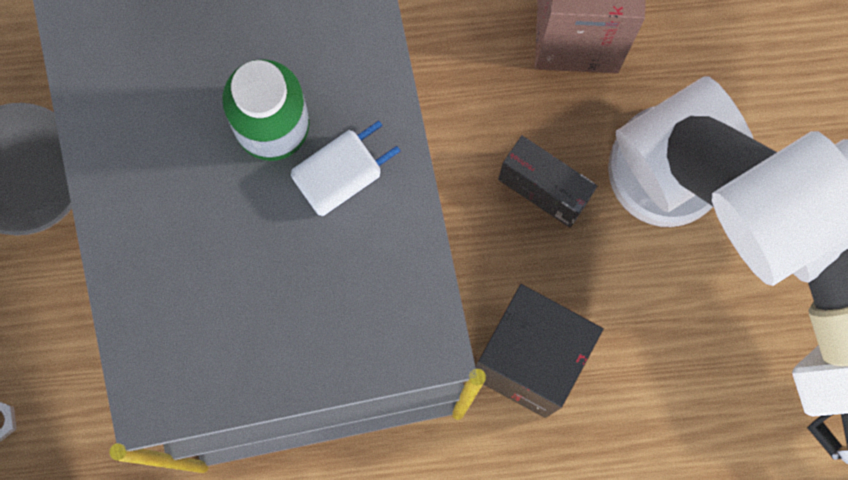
need distance the box @ x=546, y=181 to the plug @ x=339, y=170
In cm, please. Roughly is fine. -> 47
Identify the one closer to the camera: the bottle @ x=266, y=109 or the box @ x=546, y=181. -> bottle
I'm trying to tell which is farther from the camera, pixel x=503, y=350 or the plug @ x=339, y=170. -> pixel x=503, y=350
If I'm looking through this camera, how far away is pixel x=296, y=327 in cm? Roughly is fine. -> 123
i need the depth for pixel x=340, y=282
In cm, please. Roughly is fine. -> 124
